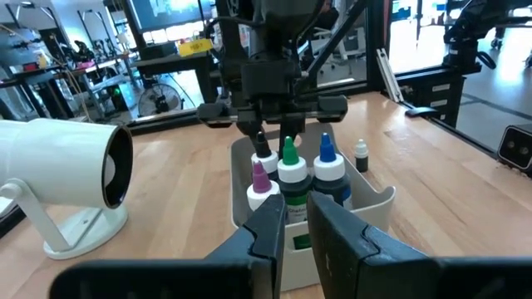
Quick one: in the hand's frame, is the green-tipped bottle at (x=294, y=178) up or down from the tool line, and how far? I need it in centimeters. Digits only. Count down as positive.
4.8
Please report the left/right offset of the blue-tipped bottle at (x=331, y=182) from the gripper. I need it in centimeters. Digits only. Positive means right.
4.5
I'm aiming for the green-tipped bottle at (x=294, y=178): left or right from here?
right
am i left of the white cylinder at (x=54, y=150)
Nope.
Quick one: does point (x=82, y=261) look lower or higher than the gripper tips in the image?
Lower.
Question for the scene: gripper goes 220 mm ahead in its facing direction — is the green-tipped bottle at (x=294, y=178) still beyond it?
Nope.
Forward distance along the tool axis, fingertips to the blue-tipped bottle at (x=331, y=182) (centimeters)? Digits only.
11.9
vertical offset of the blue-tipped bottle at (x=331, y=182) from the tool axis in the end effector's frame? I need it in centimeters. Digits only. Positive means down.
5.0
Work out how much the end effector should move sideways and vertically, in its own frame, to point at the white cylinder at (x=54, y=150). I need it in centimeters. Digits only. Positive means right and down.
-24.4, 4.2
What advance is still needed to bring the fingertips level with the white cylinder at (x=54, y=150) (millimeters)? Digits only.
177
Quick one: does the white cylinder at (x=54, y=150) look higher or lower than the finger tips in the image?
Higher.
